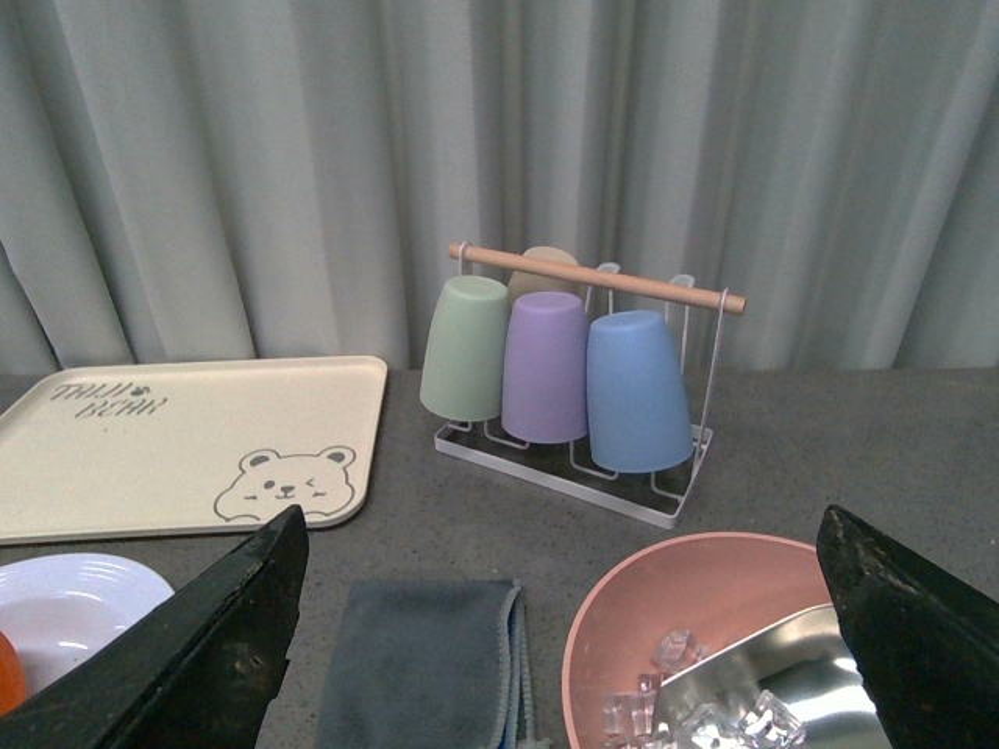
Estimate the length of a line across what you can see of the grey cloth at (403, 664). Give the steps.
Physical span ≈ 12.4 cm
Edges: (330, 664), (526, 664)
Apparent span = 526 - 330 = 196 px
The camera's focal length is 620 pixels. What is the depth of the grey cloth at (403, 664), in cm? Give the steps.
Depth = focal length · physical span / apparent span = 620 · 12.4 / 196 = 39.2 cm
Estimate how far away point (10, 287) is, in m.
0.67
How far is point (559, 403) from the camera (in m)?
0.49
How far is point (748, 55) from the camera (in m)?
0.60
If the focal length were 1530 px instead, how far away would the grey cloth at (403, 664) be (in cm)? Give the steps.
Depth = focal length · physical span / apparent span = 1530 · 12.4 / 196 = 96.8 cm
